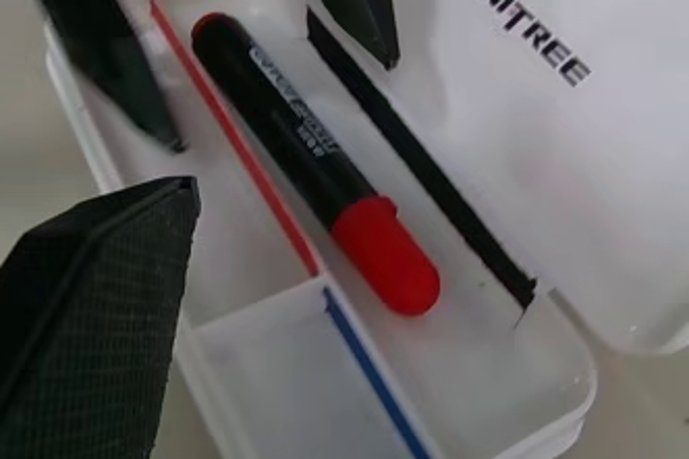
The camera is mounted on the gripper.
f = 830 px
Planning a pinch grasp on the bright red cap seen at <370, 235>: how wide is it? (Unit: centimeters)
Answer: 1.6
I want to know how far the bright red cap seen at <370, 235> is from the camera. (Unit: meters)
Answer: 0.236
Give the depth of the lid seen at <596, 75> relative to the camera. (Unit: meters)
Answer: 0.231
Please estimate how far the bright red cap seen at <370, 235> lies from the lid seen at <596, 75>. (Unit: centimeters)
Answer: 7.8
